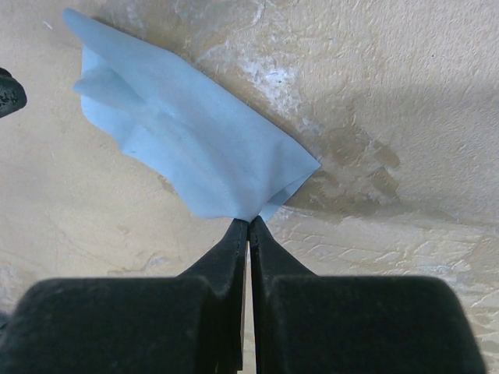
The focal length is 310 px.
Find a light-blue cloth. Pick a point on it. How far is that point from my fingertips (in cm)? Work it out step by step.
Where the fingertips would meet: pixel (252, 223), depth ≈ 15.0 cm
Light-blue cloth: pixel (229, 163), depth ≈ 14.5 cm
Ahead = object depth − fingertip depth = 14.5 − 15.0 = -0.5 cm
Right of the fingertips ≈ -1.1 cm
Down from the fingertips ≈ -2.9 cm
Straight-line distance = √(ahead² + right² + down²) = √((-0.5)² + (-1.1)² + (-2.9)²) = 3.1 cm
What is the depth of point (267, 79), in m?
0.134
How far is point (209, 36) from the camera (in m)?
0.133
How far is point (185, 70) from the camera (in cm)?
13.9
